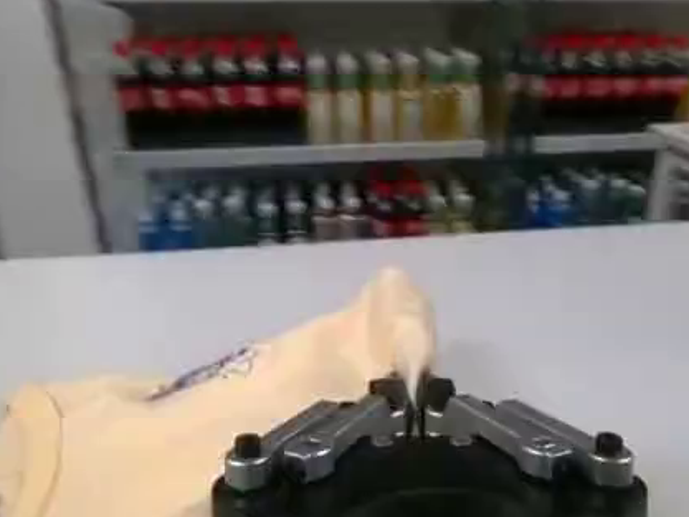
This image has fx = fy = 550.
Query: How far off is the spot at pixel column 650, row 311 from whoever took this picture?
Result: About 44.6 cm
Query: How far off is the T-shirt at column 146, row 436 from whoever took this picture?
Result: About 30.3 cm
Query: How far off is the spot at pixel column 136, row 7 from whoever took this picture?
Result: About 144.7 cm
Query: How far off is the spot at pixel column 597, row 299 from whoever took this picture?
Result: About 46.5 cm
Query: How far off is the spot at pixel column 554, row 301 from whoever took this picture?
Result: About 46.5 cm
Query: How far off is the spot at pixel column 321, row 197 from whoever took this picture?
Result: About 142.8 cm
